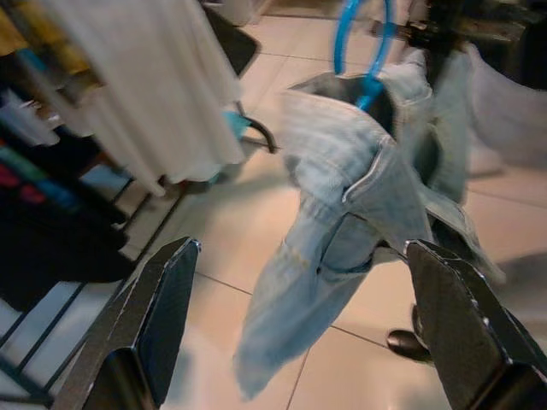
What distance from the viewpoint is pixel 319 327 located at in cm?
34.4

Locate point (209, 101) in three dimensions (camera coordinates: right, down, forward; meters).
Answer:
(-0.182, -0.279, 0.942)

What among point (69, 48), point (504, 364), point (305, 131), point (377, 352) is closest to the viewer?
point (504, 364)

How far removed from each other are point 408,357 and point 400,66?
81.7 centimetres

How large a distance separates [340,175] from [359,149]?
0.074 feet

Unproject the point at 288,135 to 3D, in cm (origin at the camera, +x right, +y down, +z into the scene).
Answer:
(0.9, -5.2, 26.1)

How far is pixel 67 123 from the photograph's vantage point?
77.4 centimetres

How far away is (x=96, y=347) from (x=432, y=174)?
37.5 cm

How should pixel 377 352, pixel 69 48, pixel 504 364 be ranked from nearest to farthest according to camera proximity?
1. pixel 504 364
2. pixel 69 48
3. pixel 377 352

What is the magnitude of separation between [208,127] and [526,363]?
39.64 inches

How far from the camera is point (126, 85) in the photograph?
809 mm

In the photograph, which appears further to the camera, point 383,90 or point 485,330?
point 383,90

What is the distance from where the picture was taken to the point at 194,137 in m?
1.02

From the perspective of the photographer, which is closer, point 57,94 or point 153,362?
point 153,362

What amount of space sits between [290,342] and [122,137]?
0.74 metres

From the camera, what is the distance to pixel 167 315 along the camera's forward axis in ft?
0.27

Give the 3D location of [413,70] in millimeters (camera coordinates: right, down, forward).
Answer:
(104, -103, 266)

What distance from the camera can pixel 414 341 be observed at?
0.88 meters

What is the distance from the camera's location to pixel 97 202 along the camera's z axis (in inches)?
33.28

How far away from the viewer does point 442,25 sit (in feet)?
0.87

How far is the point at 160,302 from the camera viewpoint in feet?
0.25

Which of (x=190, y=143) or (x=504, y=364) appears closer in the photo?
(x=504, y=364)

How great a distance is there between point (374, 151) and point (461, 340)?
181 mm
